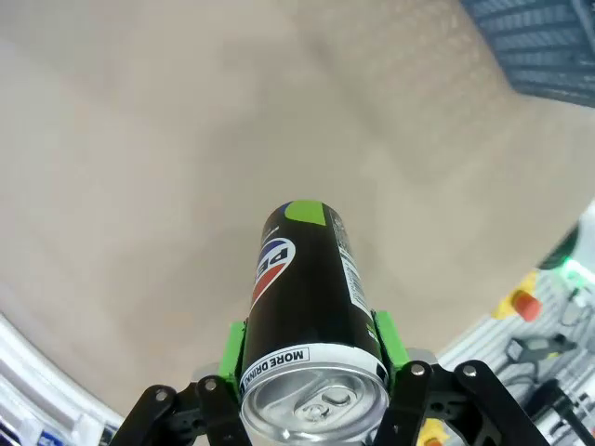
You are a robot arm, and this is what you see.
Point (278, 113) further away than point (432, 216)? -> No
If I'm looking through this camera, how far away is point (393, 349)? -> Approximately 113 millimetres.
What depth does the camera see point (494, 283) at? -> 321 millimetres, roughly.
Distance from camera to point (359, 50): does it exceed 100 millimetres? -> Yes
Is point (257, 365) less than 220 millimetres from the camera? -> Yes
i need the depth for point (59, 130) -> Estimated at 219 millimetres.
